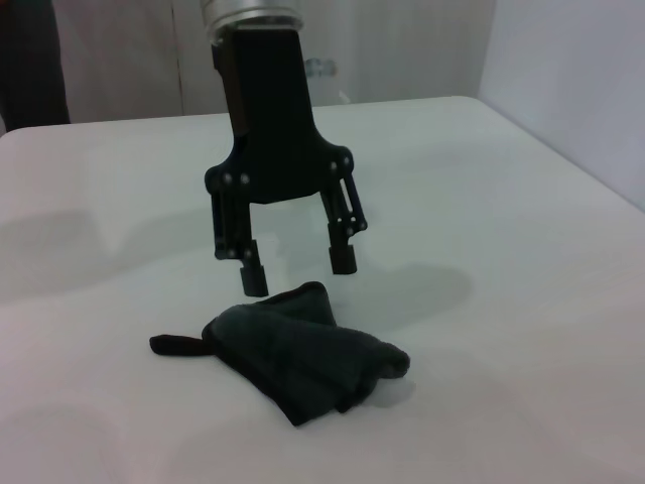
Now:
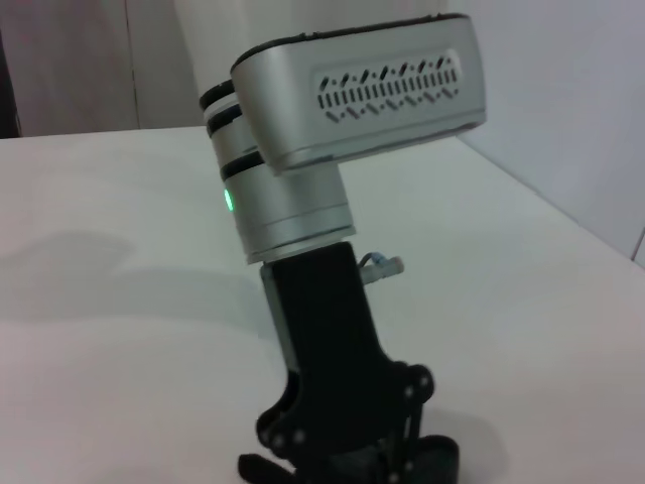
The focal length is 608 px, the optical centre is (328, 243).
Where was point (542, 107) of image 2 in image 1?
[604, 87]
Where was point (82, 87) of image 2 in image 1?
[129, 73]
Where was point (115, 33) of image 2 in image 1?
[161, 19]
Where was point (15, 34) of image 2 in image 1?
[64, 21]
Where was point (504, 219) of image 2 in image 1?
[562, 206]
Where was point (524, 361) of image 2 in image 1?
[586, 357]
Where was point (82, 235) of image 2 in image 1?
[128, 221]
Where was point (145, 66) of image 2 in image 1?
[190, 51]
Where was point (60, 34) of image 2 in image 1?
[108, 21]
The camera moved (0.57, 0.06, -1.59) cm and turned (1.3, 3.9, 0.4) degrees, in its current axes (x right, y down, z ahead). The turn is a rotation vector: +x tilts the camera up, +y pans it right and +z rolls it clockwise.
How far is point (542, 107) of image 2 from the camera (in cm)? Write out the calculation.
In image 1: (604, 87)
Lens distortion: small
Without the rotation = (604, 87) rotated by (-1.3, -3.9, -0.4) degrees = (553, 104)
Disparity in x = 553 - 542 = 11 px
Pixels from centre = 553 - 328 = 225 px
Depth = (focal length × move right - pixels from centre × move ahead) / disparity = (608 × 0.57 - 225 × (-1.59)) / 11 = (346.56 - (-357.75)) / 11 = 704.31 / 11 = 64.0 cm
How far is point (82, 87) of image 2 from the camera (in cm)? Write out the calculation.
In image 1: (129, 73)
Lens distortion: small
Without the rotation = (129, 73) rotated by (-1.3, -3.9, -0.4) degrees = (82, 85)
Disparity in y = 85 - 87 = -2 px, too small to triangulate
Depth ≈ 149.6 cm
